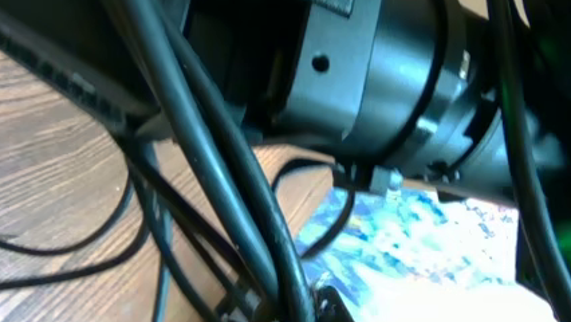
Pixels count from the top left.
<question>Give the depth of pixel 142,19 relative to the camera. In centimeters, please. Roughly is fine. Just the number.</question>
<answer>6</answer>
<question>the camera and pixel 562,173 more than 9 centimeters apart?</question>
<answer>yes</answer>
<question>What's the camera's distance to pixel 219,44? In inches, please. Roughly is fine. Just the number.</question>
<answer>3</answer>
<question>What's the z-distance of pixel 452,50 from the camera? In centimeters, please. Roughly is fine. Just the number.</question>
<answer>11</answer>
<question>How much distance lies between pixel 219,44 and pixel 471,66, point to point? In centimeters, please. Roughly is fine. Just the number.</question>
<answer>7</answer>
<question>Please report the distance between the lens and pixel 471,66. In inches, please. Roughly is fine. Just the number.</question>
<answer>4</answer>
